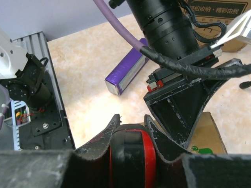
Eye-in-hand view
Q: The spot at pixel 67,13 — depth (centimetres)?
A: It's roughly 63.7 centimetres from the lens.
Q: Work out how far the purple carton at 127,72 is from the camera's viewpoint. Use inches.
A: About 17.7 inches from the camera.
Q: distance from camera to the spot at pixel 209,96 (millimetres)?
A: About 163 millimetres from the camera.
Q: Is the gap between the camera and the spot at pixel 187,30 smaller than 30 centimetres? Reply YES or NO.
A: YES
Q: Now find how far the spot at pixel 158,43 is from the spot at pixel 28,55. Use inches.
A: Somewhere around 11.7 inches.
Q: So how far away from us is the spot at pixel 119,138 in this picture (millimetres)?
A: 90 millimetres, roughly.
